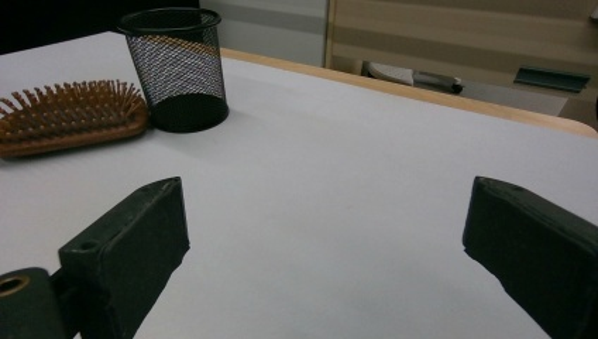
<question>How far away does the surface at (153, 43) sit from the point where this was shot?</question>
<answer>~25.5cm</answer>
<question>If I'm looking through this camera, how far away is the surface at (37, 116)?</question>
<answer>~27.4cm</answer>
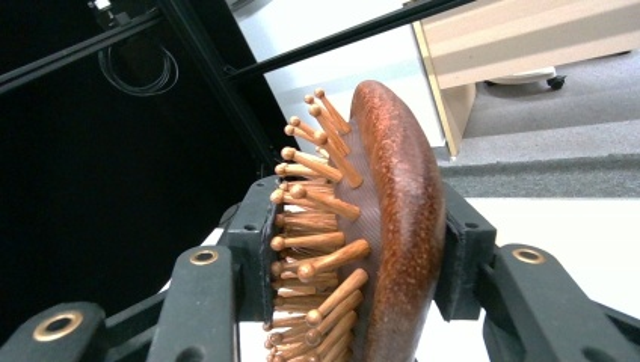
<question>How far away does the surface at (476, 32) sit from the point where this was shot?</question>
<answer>~110.1cm</answer>
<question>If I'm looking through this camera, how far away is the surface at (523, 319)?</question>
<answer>~6.0cm</answer>
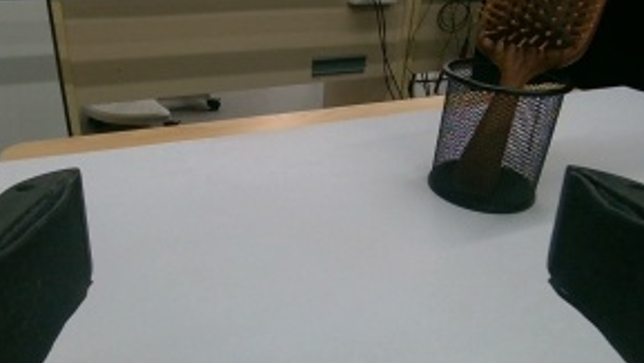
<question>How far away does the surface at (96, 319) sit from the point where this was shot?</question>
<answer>~24.5cm</answer>
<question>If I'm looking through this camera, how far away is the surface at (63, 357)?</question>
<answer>~22.2cm</answer>
